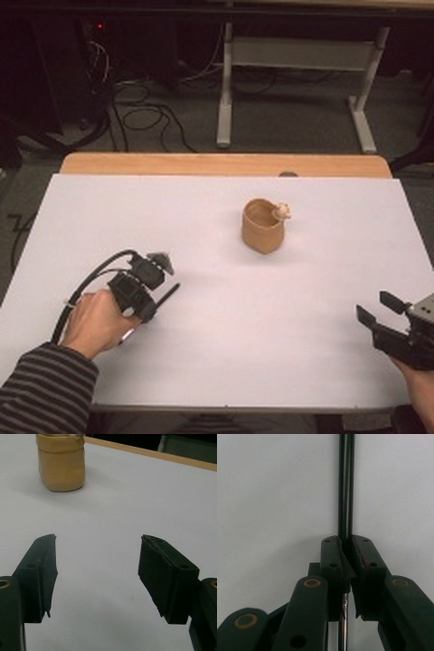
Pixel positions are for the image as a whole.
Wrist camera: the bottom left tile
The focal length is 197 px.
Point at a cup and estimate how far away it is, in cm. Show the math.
Position in the image: (61, 462)
Opposite edges: (39, 462), (84, 462)
Size in the image = 84 - 39 = 45 px
Actual size ≈ 6.5 cm
Distance = focal length * actual size / size in the image = 197 * 6.5 / 45 = 28.5 cm
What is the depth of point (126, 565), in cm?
20.6
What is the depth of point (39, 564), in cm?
7.5
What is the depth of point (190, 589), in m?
0.074
